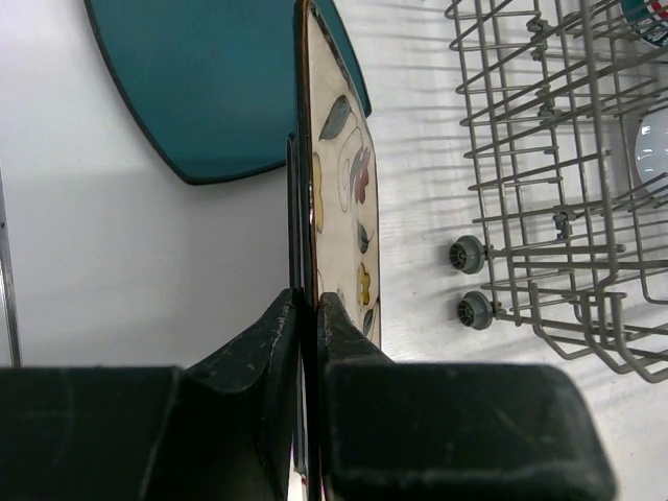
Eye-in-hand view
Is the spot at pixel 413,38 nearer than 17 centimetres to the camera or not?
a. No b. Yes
a. No
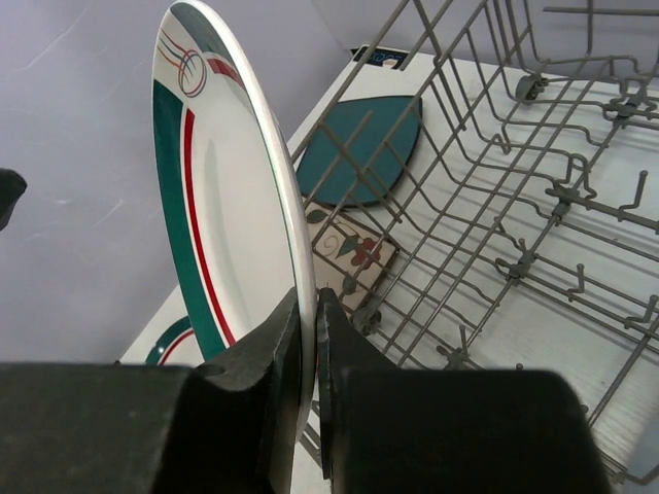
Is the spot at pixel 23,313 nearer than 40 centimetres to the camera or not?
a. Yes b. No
b. No
